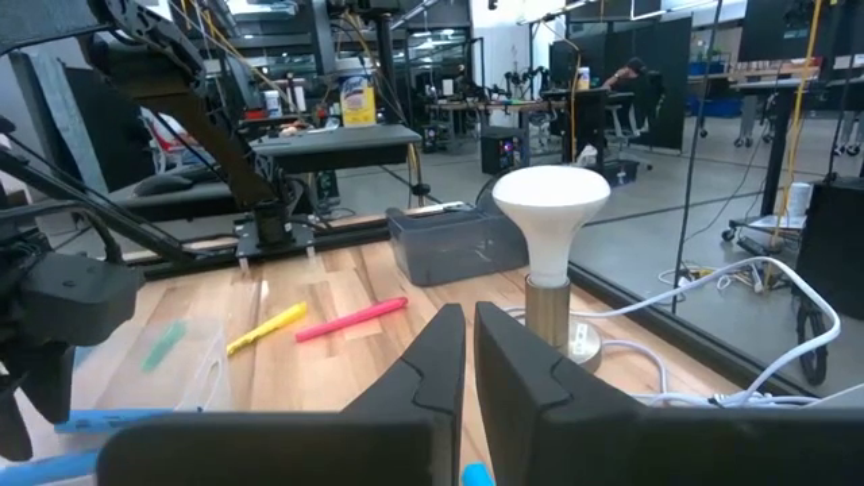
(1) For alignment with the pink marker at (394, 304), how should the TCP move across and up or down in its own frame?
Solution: Left by 0.051 meters, down by 0.195 meters.
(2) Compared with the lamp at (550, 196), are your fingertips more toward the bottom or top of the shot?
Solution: Bottom.
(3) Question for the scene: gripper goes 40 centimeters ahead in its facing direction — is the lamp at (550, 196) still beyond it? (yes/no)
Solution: No.
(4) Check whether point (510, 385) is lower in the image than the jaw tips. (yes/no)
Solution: Yes.
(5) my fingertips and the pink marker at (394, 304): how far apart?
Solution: 0.423 meters.
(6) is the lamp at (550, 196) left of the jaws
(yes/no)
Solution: No.
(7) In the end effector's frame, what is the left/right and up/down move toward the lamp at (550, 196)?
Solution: Right by 0.083 meters, down by 0.027 meters.
